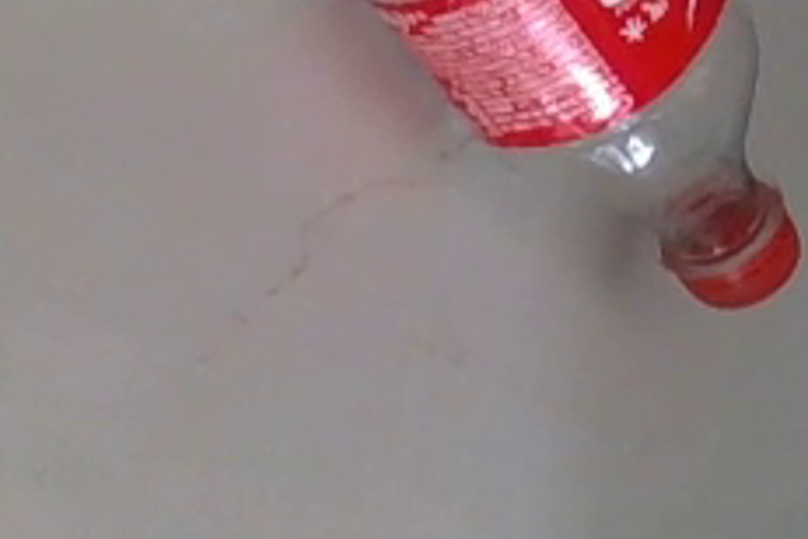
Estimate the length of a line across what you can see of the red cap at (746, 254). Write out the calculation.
Actual span ≈ 2.7 cm
Opposite edges: (694, 292), (791, 223)
Span in the image = √((791 − 694)² + (292 − 223)²) = 119 px
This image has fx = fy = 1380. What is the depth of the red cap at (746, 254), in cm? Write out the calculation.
Distance from the camera = focal length × actual span / span in the image = 1380 × 2.7 / 119 = 31.3 cm
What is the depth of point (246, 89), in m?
0.270
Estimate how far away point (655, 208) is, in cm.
31.2
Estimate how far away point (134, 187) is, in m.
0.251
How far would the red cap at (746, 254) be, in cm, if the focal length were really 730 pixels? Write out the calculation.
Distance from the camera = focal length × actual span / span in the image = 730 × 2.7 / 119 = 16.6 cm
